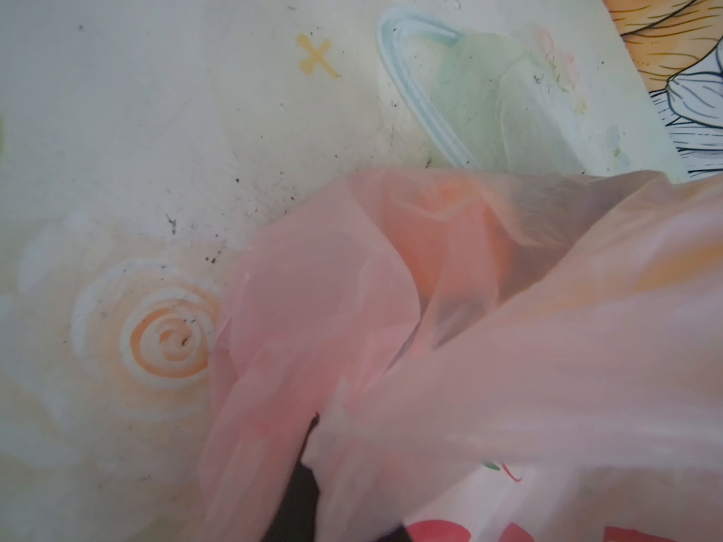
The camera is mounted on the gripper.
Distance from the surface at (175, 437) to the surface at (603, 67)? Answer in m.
Just about 0.436 m.
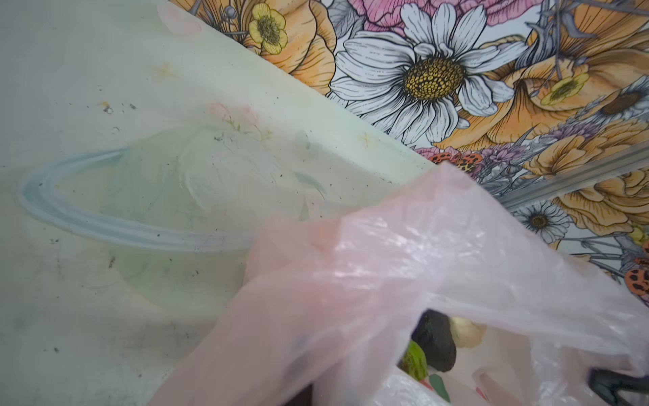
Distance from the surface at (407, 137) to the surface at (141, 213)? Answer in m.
Just about 0.501 m.
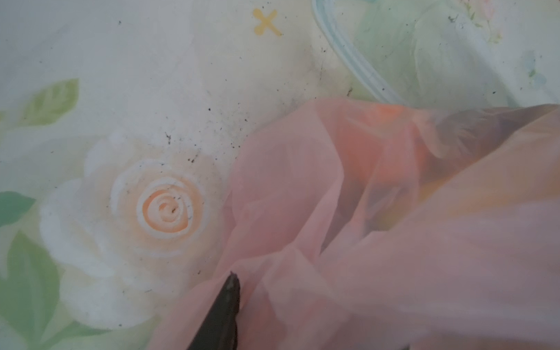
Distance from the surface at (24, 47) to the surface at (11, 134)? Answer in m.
Just about 0.044 m.
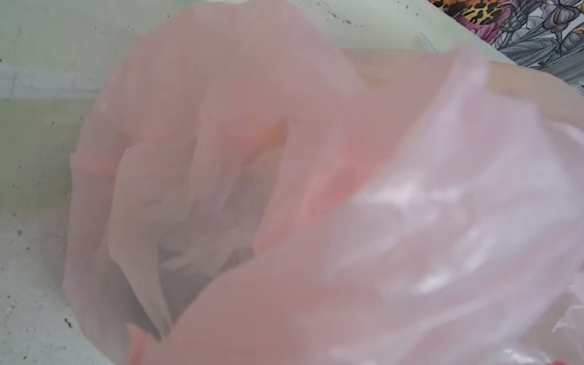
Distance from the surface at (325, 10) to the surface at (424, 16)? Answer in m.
Just about 0.205 m.
